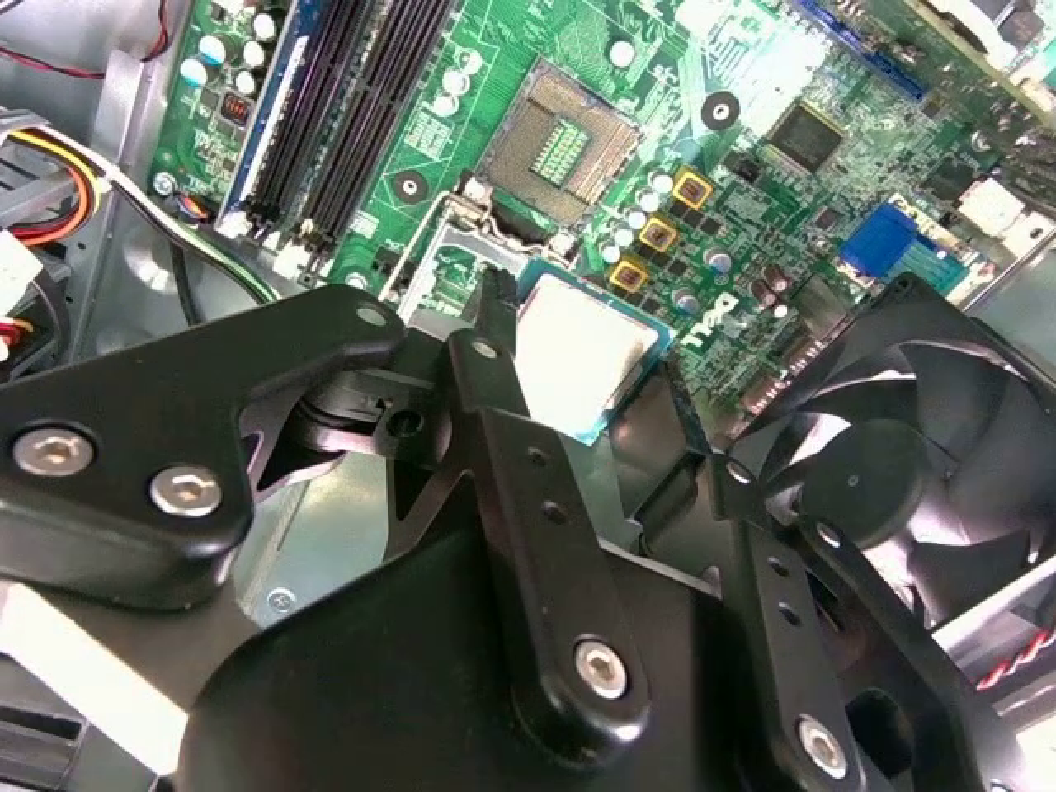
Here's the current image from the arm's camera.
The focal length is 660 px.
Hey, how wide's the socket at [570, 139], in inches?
1.6 inches
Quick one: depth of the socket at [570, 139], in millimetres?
215 millimetres
